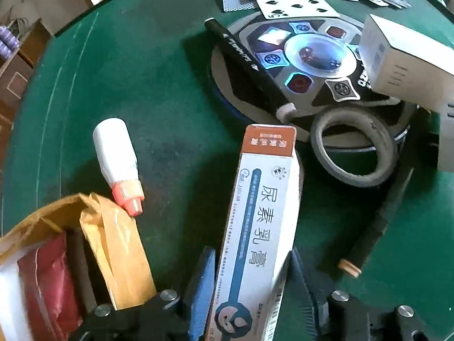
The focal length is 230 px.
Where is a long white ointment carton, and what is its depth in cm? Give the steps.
Pixel: (255, 243)
Edges: (222, 245), (288, 258)
Size in the image = sqrt((288 - 222)**2 + (258 - 245)**2) = 67 px
True size ~ 3.4 cm
Distance = focal length * true size / size in the image = 230 * 3.4 / 67 = 11.7 cm
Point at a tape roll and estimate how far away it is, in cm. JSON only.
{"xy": [354, 147], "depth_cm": 14.0}
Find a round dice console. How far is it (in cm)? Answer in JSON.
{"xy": [307, 67], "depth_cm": 15.7}
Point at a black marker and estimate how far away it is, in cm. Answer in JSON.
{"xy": [248, 67], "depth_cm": 14.3}
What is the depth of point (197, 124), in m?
0.15
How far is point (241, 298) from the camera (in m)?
0.10
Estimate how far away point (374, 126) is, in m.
0.13
